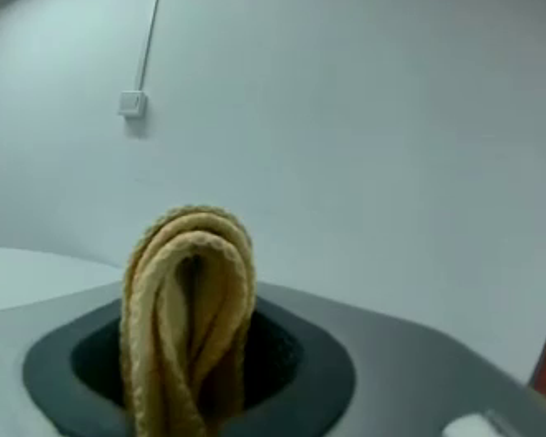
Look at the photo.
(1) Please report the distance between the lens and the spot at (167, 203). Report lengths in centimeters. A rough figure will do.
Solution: 71 centimeters.
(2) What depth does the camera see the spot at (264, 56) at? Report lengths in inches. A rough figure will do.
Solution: 26 inches.
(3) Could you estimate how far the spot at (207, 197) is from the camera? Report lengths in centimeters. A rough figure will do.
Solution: 71 centimeters.
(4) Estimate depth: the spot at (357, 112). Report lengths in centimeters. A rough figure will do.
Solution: 69 centimeters.
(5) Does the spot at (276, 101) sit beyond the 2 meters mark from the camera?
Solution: No.
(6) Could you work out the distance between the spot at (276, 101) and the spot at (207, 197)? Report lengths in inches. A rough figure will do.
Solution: 14 inches.
